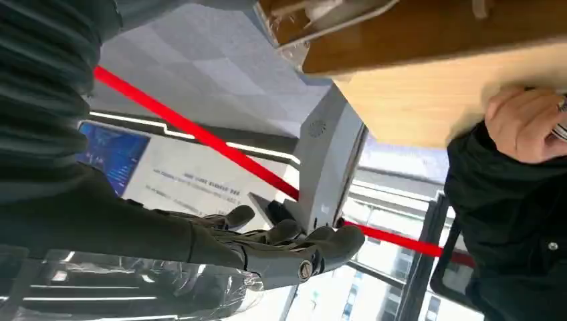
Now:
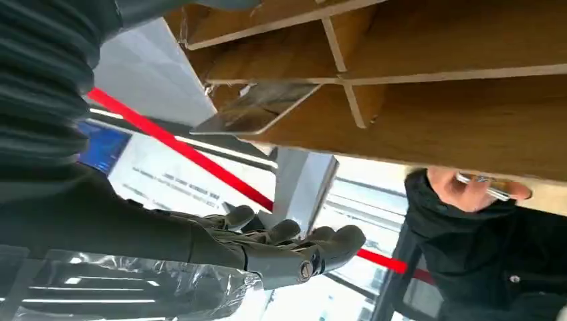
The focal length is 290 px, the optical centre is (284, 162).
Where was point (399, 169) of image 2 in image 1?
[441, 137]
